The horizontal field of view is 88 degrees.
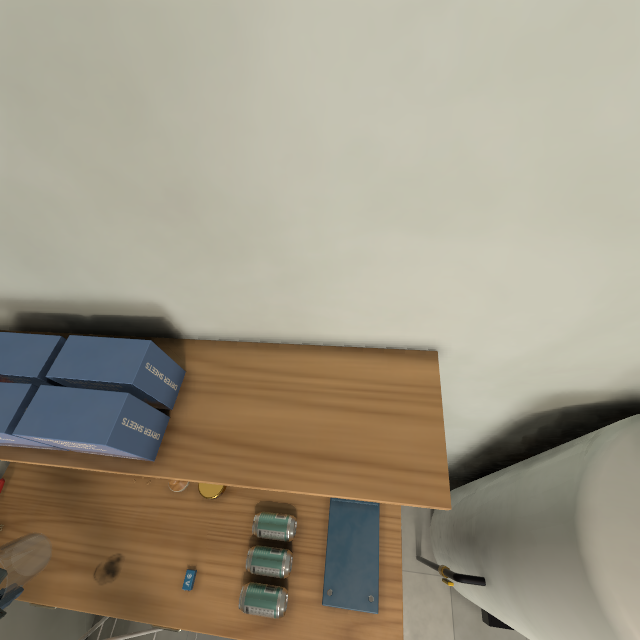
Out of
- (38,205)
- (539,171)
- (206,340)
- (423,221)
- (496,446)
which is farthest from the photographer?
(496,446)

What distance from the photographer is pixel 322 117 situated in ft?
0.875

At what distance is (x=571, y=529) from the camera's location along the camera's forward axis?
1.847 ft

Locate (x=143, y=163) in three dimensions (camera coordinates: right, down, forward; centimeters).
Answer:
(-17.0, -15.1, 32.0)

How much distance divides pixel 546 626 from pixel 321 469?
0.667 metres

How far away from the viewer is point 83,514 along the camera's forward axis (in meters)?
1.084

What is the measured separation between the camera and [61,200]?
0.372 meters

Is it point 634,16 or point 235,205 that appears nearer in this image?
point 634,16

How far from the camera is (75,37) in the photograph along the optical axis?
0.780 feet

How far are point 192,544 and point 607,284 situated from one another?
119.5 centimetres

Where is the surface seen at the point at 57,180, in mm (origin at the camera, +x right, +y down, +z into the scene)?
(-275, -146, 349)

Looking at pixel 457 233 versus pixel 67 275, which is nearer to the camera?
pixel 457 233

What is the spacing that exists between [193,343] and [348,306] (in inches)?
12.65

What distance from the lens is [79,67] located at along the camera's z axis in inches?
10.00

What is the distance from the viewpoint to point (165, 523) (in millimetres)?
1046

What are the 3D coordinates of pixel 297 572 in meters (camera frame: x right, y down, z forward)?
(-0.064, 0.719, 0.947)

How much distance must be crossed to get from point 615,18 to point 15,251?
661 mm

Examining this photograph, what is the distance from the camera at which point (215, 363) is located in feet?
1.980

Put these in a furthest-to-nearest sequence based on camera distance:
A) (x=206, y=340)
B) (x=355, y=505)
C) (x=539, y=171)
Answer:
(x=355, y=505) → (x=206, y=340) → (x=539, y=171)

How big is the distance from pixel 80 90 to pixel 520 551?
1052mm

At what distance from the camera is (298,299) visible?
1.605ft

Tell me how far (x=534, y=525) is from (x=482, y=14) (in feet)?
2.779

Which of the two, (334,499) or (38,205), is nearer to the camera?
(38,205)
